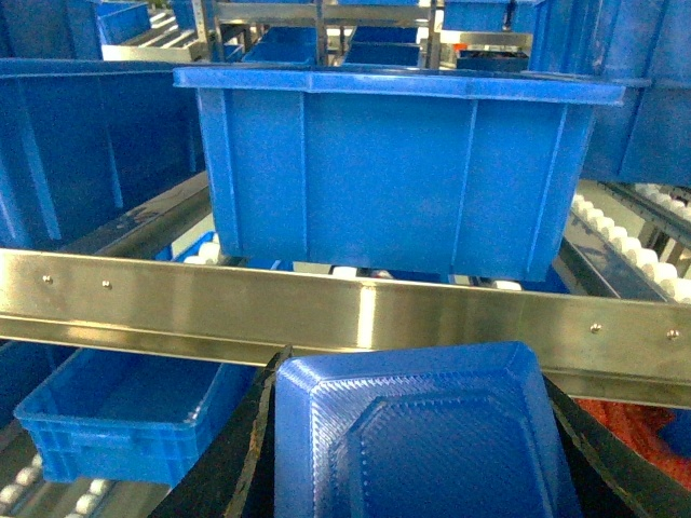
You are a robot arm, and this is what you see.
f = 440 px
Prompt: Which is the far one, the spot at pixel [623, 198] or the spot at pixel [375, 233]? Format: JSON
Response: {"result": "spot at pixel [623, 198]"}

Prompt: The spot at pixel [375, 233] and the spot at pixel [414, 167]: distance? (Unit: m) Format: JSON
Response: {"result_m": 0.067}

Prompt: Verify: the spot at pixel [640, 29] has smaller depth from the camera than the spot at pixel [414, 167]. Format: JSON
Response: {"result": false}

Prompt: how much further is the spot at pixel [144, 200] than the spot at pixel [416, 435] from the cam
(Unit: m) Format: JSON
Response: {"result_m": 0.467}

